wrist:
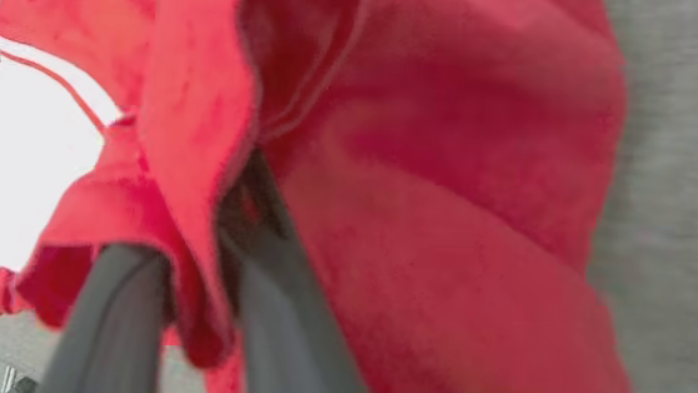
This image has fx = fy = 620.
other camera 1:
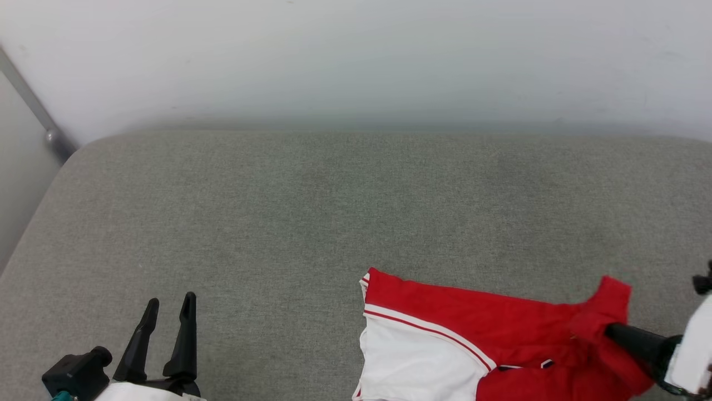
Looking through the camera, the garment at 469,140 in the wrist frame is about 181 millimeters away.
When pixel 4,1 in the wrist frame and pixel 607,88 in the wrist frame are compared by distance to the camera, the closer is pixel 607,88 in the wrist frame.
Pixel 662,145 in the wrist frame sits 190 millimeters from the camera.
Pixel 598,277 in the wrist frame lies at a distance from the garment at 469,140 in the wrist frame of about 54 millimeters.
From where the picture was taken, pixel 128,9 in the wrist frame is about 258 millimeters away.
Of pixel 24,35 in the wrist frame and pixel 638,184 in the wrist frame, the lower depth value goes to pixel 638,184 in the wrist frame.
